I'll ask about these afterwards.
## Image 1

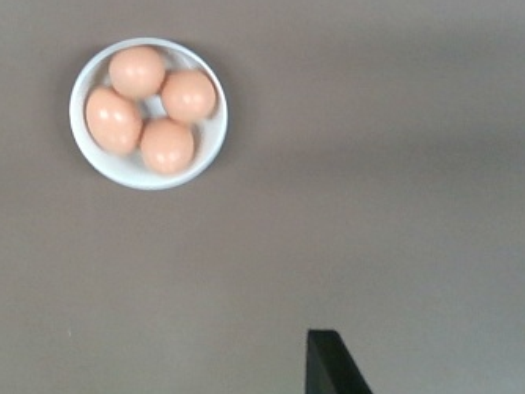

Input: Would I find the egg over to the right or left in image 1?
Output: Left.
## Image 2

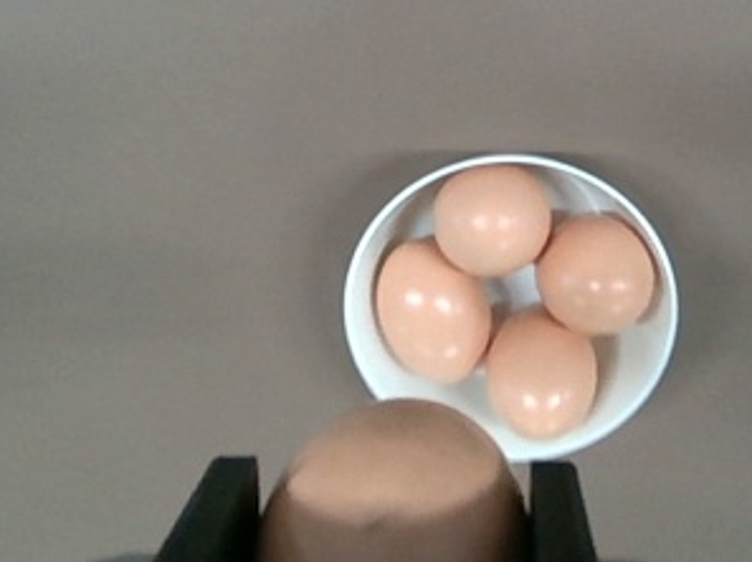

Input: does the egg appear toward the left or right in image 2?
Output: Right.
